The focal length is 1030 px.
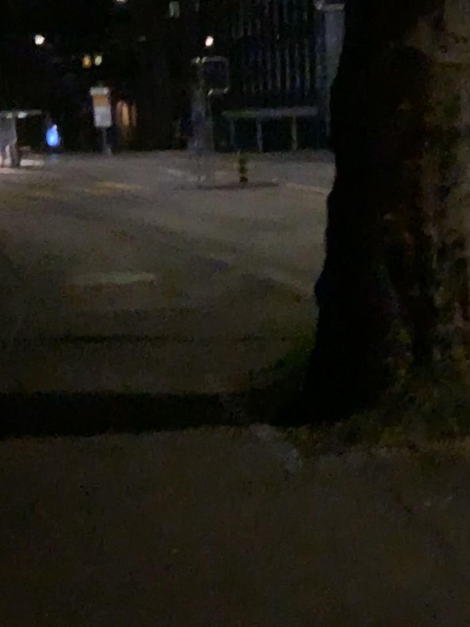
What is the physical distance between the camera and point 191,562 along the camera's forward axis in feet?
11.5

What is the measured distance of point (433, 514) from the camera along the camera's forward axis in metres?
3.81

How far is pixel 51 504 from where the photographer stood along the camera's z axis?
4.02 m

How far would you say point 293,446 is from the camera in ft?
15.0

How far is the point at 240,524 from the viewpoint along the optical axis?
3.80 m

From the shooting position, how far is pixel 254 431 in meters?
4.82

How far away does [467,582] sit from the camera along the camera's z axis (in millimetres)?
3300
